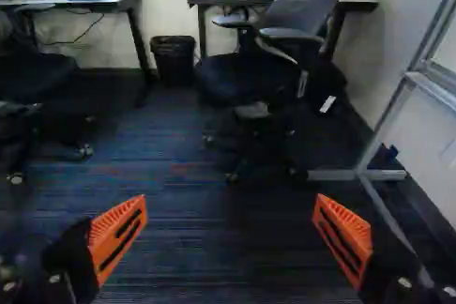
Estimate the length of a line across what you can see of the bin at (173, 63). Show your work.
Physical size ≈ 42.5 cm
Edge pixels: (173, 36), (173, 85)
Size in the image = 85 − 36 = 49 px
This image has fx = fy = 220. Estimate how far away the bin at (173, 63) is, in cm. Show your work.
Distance from the camera = focal length × physical size / size in the image = 220 × 42.5 / 49 = 190.8 cm
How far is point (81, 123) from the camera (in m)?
1.633
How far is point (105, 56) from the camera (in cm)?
219.5
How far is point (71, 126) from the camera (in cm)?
158.7
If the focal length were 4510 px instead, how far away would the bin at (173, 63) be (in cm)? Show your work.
Distance from the camera = focal length × physical size / size in the image = 4510 × 42.5 / 49 = 3911.7 cm
